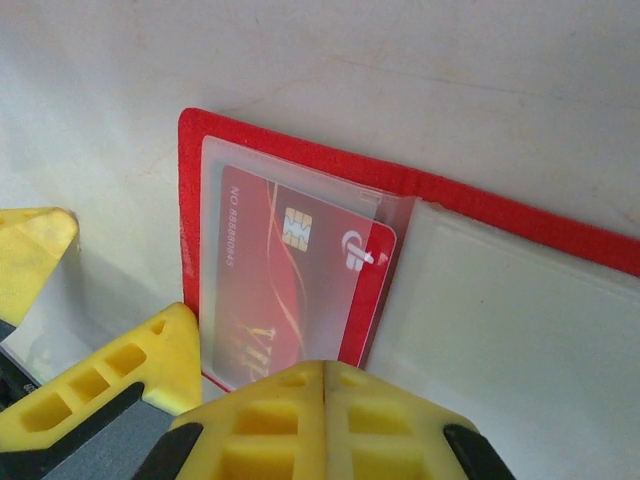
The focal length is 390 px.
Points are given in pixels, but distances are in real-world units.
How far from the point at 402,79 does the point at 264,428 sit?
0.262ft

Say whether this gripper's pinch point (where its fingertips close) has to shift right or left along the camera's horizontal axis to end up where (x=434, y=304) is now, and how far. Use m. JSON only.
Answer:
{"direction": "right", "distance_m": 0.029}

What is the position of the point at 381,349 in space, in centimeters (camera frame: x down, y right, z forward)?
(3.2, 1.8, 11.4)

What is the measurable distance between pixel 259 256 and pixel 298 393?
5.7cm

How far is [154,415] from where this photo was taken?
0.117 metres

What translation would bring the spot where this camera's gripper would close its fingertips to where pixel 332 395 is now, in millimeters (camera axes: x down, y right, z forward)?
(-4, 1, -20)

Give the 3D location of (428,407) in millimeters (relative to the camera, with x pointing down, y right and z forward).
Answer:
(30, 20, 70)

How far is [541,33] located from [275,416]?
0.087 m

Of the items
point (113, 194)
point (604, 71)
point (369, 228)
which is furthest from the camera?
point (113, 194)

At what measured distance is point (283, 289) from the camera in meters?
0.123

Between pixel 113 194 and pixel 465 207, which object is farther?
pixel 113 194

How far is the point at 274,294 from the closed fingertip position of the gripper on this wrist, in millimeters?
39

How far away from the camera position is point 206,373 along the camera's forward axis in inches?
6.42

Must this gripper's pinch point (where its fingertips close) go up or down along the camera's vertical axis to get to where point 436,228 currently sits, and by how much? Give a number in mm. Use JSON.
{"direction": "up", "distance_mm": 36}

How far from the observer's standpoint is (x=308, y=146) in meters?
0.104

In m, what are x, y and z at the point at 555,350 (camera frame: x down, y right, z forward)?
(0.025, 0.053, 0.088)

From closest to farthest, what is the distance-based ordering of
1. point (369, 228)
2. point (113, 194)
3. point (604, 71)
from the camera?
1. point (604, 71)
2. point (369, 228)
3. point (113, 194)

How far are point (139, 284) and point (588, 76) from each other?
180 mm

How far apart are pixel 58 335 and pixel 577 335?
0.299 m

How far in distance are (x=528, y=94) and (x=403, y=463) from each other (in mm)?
72

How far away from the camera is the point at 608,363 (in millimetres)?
83

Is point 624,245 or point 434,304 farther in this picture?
point 434,304

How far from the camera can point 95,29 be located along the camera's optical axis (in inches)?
5.66

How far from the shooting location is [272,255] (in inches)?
4.77

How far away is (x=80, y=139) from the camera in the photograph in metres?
0.172

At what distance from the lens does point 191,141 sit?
128 mm

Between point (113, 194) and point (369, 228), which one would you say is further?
point (113, 194)
